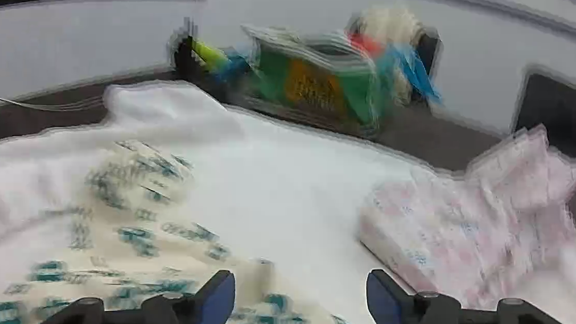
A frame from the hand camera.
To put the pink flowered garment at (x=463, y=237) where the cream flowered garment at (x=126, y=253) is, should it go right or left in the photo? left
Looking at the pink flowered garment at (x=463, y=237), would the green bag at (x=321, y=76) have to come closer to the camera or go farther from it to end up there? closer
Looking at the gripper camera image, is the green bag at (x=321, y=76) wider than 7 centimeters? yes
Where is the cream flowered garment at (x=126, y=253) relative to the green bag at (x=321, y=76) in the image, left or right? left
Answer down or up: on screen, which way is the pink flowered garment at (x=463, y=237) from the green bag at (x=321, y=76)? down
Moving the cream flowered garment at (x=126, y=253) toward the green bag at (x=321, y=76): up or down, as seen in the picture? up
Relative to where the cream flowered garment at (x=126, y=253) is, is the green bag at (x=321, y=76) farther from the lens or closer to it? farther
